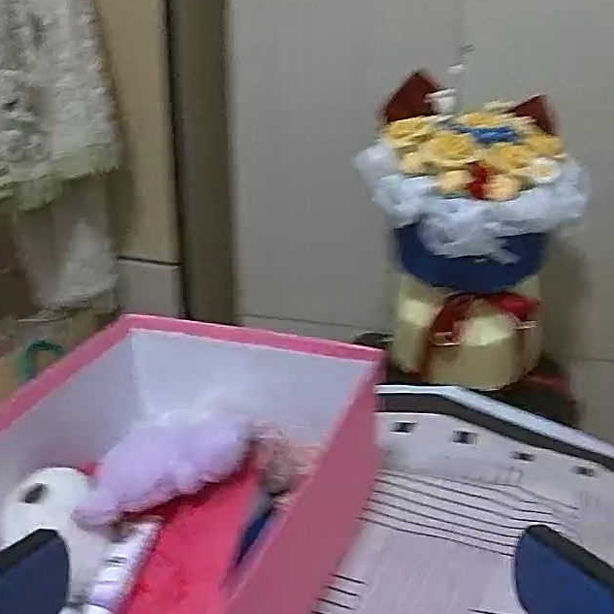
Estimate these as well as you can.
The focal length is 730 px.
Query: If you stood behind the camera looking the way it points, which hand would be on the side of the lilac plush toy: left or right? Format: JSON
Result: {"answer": "left"}
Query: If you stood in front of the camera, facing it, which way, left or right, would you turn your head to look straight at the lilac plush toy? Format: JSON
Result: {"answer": "right"}
